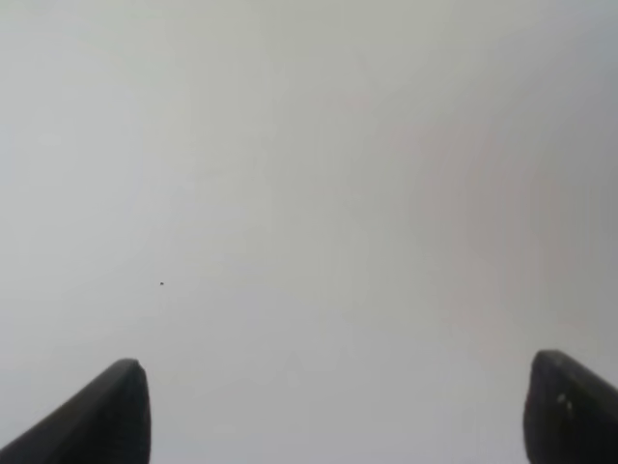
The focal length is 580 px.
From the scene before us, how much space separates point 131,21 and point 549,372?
0.626 ft

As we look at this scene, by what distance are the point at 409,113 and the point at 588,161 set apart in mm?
67

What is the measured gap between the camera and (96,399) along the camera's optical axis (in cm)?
10.1

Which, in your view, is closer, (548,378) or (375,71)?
(548,378)

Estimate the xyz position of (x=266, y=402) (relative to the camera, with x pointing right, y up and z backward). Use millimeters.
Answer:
(-21, -73, -257)

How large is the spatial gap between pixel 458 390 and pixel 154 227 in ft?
0.469

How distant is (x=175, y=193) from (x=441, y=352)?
127mm

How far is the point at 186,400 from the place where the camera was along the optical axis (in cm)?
26.1

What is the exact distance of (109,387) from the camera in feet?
0.345

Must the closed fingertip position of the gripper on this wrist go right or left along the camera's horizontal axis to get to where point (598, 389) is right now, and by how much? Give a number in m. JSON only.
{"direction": "right", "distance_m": 0.045}

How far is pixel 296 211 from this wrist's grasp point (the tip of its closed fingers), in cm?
11.9

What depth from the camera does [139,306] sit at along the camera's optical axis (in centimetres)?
25.2

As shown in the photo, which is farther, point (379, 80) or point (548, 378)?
point (379, 80)

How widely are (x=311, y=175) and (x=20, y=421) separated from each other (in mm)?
177

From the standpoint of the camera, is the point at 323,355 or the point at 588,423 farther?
the point at 323,355

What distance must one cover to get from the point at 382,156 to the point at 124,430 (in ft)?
0.487

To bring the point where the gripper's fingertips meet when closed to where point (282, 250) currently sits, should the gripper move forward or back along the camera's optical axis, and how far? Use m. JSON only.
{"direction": "forward", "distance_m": 0.116}

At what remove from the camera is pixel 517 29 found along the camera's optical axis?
0.208 m

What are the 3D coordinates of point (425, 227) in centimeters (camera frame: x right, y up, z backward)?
(4.4, 0.3, -23.0)

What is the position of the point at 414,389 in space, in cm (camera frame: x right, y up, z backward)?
(4.2, -6.5, -24.8)

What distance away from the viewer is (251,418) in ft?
0.851

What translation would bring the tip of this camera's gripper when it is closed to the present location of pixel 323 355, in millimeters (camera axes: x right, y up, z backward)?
(0, -21, -125)

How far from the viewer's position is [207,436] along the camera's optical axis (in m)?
0.264

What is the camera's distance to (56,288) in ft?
0.830

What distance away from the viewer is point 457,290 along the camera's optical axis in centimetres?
23.5
